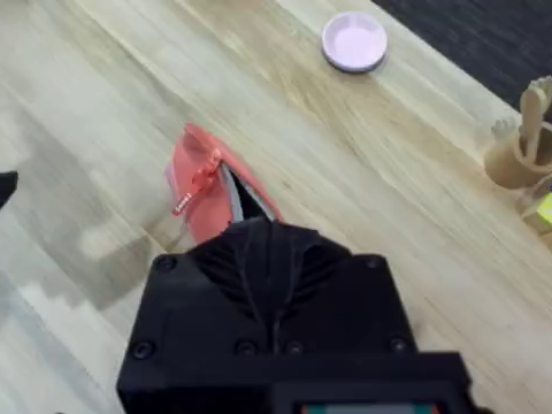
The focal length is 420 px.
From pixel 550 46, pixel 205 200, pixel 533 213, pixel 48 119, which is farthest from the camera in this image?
pixel 550 46

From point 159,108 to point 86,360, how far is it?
0.948 ft

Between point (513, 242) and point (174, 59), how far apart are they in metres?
0.449

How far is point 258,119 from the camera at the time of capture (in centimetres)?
49.9

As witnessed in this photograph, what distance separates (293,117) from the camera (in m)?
0.501

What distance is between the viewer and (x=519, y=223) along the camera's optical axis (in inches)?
18.69

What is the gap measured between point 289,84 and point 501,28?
144.5 centimetres

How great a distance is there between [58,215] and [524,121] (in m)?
0.503

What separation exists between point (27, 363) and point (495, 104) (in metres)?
0.597

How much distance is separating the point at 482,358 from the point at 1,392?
485 millimetres

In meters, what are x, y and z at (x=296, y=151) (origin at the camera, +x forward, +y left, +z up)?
(0.490, -0.023, 0.065)

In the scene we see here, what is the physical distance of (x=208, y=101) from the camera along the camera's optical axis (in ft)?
1.651

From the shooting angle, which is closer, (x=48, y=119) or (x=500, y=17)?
(x=48, y=119)

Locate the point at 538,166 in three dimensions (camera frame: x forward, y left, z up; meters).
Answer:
(0.449, -0.276, 0.043)

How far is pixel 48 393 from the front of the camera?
1.364ft

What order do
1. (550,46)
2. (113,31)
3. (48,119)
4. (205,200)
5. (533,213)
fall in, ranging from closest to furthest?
(205,200) < (533,213) < (48,119) < (113,31) < (550,46)

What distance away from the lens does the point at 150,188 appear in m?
0.473

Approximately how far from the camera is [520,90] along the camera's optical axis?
1.507 m

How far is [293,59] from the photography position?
522mm

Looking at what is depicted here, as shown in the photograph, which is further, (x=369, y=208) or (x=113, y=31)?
(x=113, y=31)

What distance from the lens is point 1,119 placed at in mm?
490

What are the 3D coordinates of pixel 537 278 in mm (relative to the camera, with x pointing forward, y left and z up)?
(460, -281, -77)
